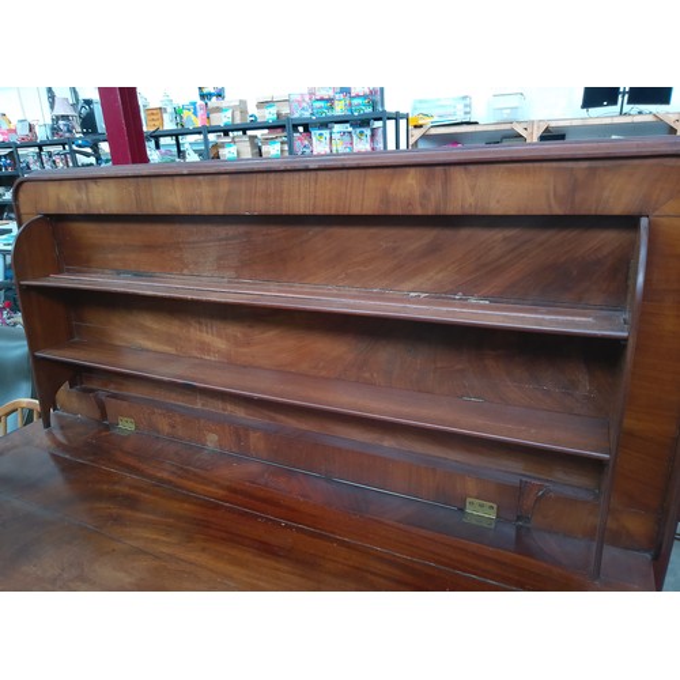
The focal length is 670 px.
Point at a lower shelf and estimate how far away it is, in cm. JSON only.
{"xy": [354, 397], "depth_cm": 131.1}
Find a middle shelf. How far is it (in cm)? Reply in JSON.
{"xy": [358, 301], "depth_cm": 126.2}
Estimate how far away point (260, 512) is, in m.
1.323
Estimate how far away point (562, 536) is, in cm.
124.3
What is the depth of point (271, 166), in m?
1.265
